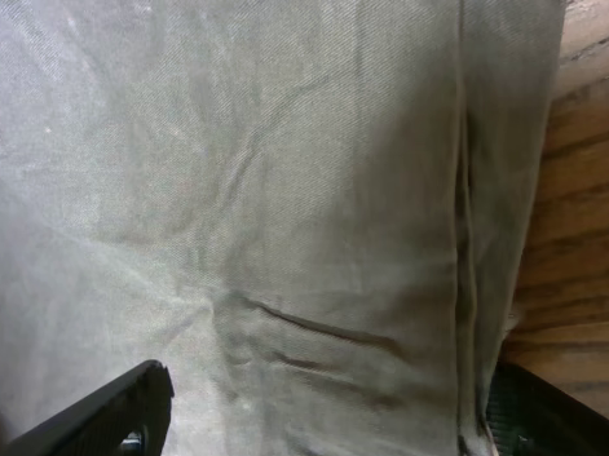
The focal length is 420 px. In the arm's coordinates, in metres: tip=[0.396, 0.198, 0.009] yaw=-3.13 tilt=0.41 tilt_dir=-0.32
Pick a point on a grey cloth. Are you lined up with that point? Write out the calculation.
Grey cloth: at (226, 175)
Spot straight below the gripper: (350, 350)
Error right in the picture ≈ -0.035 m
Error up in the picture ≈ 0.042 m
Picture right, in the arm's axes = (cos(yaw), sin(yaw)) = (cos(-3.13), sin(-3.13)) = (-1.000, -0.012)
Picture up, in the arm's axes = (-sin(yaw), cos(yaw)) = (0.012, -1.000)
Move = error right × picture right + error up × picture up = -0.035 × (-1.000, -0.012) + 0.042 × (0.012, -1.000) = (0.036, -0.042) m
New position = tip + move = (0.396, 0.198) + (0.036, -0.042) = (0.432, 0.156) m
Length of the move = √(0.036² + (-0.042)²) = 0.055 m
Lined up (within 0.02 m)? 0.055 ≥ 0.02, so no
